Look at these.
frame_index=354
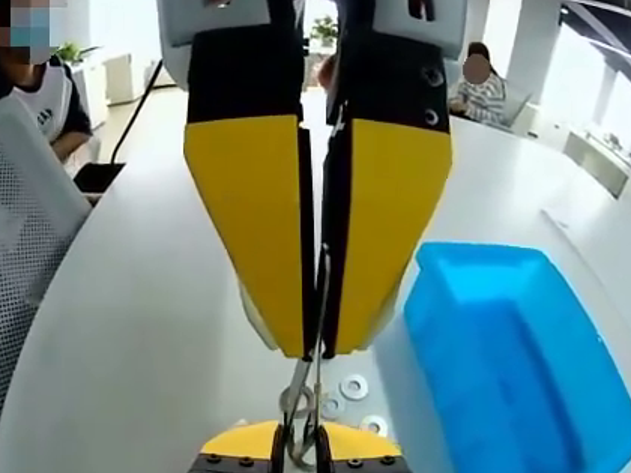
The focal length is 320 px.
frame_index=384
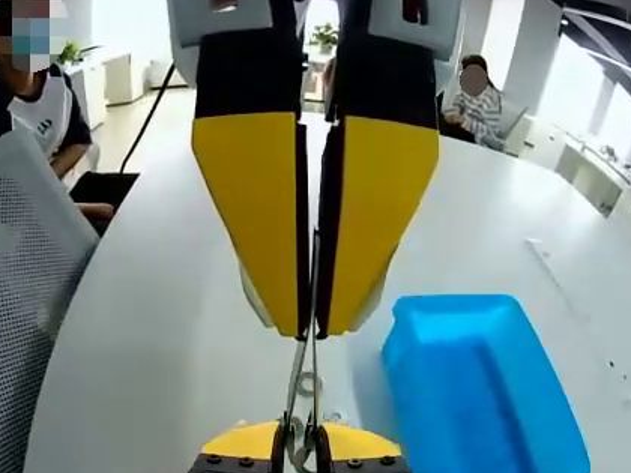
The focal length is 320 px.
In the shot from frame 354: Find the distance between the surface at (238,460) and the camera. The surface at (238,460) has a depth from the camera of 6.8 centimetres.
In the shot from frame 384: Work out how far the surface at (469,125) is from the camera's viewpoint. Relative to the camera, the surface at (469,125) sits at a depth of 192.0 centimetres.
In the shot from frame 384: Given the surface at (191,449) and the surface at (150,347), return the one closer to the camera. Of the surface at (150,347) and the surface at (191,449), the one nearer the lens is the surface at (191,449).
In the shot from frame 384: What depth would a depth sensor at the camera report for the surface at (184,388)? The estimated depth of the surface at (184,388) from the camera is 18.2 centimetres.
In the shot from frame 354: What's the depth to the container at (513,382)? The distance from the camera to the container at (513,382) comes out to 16.4 centimetres.
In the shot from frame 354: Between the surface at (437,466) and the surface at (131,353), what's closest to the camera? In the comparison between the surface at (437,466) and the surface at (131,353), the closer to the camera is the surface at (437,466).
